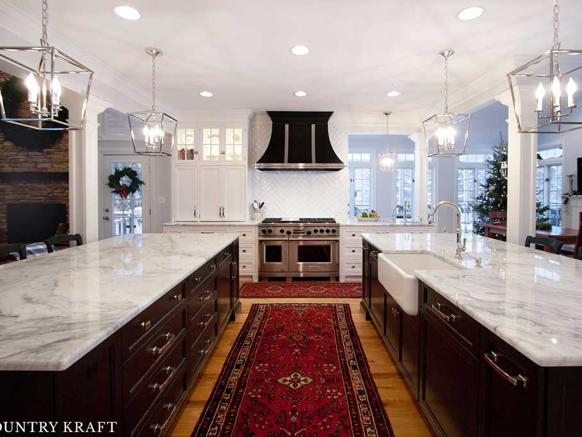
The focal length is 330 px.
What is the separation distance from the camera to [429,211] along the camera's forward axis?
6336 millimetres

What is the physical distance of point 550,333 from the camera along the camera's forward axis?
38.8 inches

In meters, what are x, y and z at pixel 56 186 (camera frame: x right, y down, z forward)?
(-4.27, -0.58, 6.09)

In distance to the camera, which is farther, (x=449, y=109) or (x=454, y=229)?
(x=454, y=229)

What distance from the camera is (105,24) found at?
258 cm

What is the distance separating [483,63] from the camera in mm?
3200

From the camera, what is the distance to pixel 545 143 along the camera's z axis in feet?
24.9

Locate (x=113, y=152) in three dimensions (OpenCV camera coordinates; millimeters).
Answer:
(-3472, -1301, 6525)

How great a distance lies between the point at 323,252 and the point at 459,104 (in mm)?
2772

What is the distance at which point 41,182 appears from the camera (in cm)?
605

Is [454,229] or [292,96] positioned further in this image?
[454,229]

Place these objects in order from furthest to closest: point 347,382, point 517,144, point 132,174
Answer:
point 132,174 > point 517,144 > point 347,382

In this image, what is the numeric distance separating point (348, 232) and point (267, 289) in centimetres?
151

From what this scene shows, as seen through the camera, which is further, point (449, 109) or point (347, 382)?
point (449, 109)

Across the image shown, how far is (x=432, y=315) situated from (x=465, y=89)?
11.3ft

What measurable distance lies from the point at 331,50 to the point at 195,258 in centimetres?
222

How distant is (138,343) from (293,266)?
3727 mm

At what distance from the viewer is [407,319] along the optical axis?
2031 millimetres

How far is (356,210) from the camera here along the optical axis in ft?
28.9

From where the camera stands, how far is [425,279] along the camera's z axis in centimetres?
169

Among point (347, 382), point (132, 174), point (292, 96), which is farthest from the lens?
point (132, 174)

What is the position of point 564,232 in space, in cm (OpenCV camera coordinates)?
(389, 20, 453)

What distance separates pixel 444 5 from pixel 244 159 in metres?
3.53
